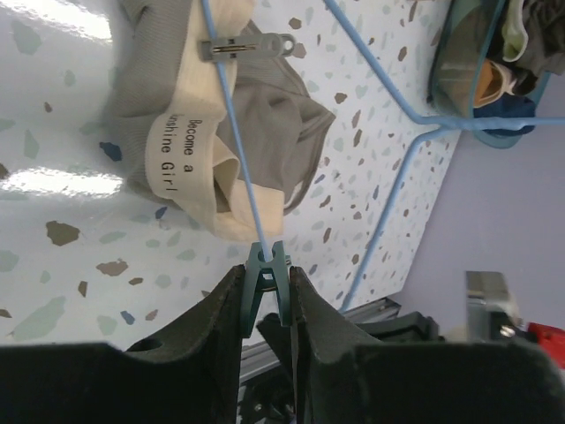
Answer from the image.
What's the depth of the spot at pixel x=478, y=148 in this frame? Use millimetres. Roughly is fine.
602
Give me the range from the camera to the spot at pixel x=342, y=229. Use millimetres. Roughly is fine.
442
Judge whether the spot at pixel x=81, y=275 lies more than 400mm away from the camera. Write 1 for yes and 0 for no.
0
the camera and the spot at pixel x=300, y=261 less than 600mm apart? Write 1 for yes and 0 for no.
1
What's the distance between the spot at pixel x=342, y=229 and the spot at pixel x=300, y=261? Use millimetres. Roughly is fine.
78
